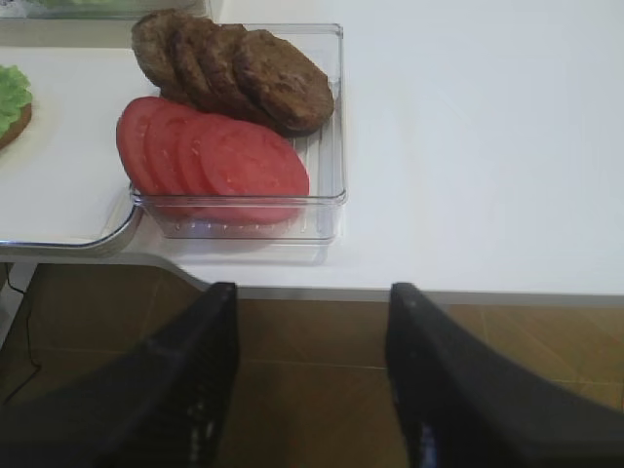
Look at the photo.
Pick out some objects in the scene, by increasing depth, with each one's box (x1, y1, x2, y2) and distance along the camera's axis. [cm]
1. red tomato slice: [116, 97, 167, 195], 29.7 cm
2. red tomato slice: [176, 114, 231, 195], 30.2 cm
3. red tomato slice: [144, 103, 199, 195], 31.5 cm
4. red tomato slice: [196, 120, 309, 224], 31.9 cm
5. brown meat patty: [132, 9, 192, 103], 33.2 cm
6. clear plastic container: [132, 24, 347, 244], 33.7 cm
7. brown meat patty: [198, 24, 278, 129], 34.1 cm
8. brown meat patty: [170, 19, 219, 112], 34.4 cm
9. white tray: [0, 47, 155, 248], 35.5 cm
10. brown round patty: [233, 30, 334, 133], 36.2 cm
11. brown round patty: [0, 104, 32, 150], 37.8 cm
12. green lettuce: [0, 65, 32, 137], 38.7 cm

